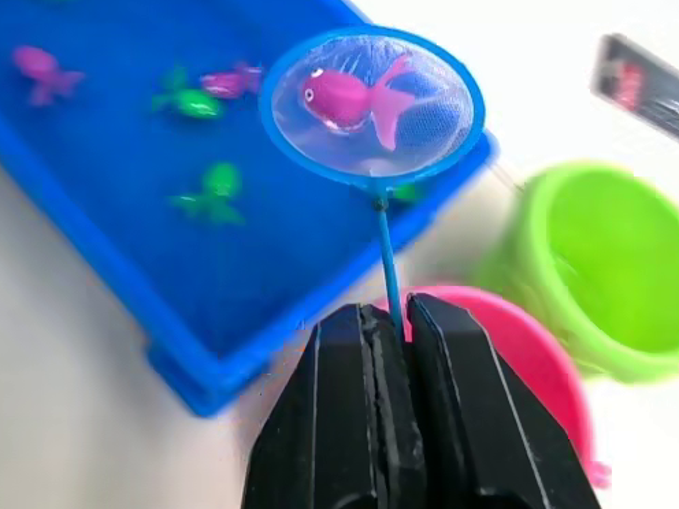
If I'm looking through this camera, how far away is the surface at 95,364? Tell me briefly.
21.8cm.
If I'm looking through this camera, how far away is the surface at 154,203? Tell me briefly.
25.1cm.
If I'm looking through this camera, how far away is the surface at 132,340? Tell me briefly.
22.5cm.
If I'm looking through this camera, how far away is the surface at 457,329? Tell me briefly.
7.6cm.
If I'm looking through this camera, how far away is the surface at 299,320? Tell me briefly.
20.7cm.
